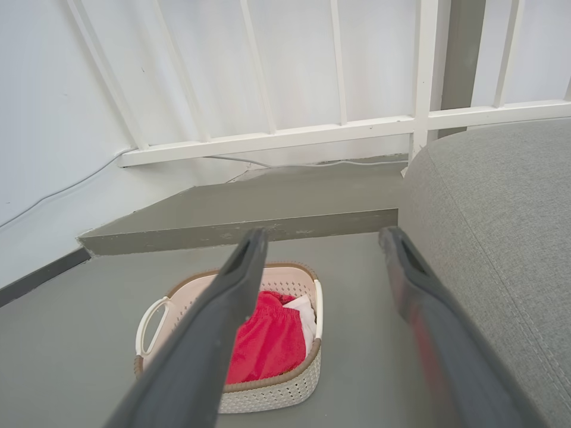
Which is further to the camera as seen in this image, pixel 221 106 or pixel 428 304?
pixel 221 106

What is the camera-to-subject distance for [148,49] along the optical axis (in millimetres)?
829

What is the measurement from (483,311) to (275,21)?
909mm

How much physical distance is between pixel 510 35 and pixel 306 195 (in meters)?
0.630

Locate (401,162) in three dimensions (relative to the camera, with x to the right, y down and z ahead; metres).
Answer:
(0.379, -0.168, 0.921)

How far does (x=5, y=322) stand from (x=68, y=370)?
0.318m

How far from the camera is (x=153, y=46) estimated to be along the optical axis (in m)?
0.830

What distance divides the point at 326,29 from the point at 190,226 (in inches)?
27.12

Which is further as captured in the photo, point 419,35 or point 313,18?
point 313,18

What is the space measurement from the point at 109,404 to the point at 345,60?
1.010 metres

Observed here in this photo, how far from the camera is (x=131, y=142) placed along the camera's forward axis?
0.892 meters

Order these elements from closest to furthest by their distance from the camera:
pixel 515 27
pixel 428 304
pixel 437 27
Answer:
pixel 428 304, pixel 515 27, pixel 437 27

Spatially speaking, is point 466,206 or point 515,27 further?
point 515,27

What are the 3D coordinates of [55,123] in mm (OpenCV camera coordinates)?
(-580, -228, 774)

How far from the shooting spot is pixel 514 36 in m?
0.595

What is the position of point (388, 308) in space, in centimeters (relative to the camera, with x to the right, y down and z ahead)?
(21.0, 19.2, 57.4)

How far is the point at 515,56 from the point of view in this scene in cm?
61.9

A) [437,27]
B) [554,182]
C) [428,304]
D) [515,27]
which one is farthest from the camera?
[437,27]

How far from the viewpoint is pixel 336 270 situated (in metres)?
0.692

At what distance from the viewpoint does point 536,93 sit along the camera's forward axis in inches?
27.30

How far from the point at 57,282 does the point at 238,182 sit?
0.599m

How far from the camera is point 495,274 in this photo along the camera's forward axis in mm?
239

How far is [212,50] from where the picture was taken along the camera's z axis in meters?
0.908
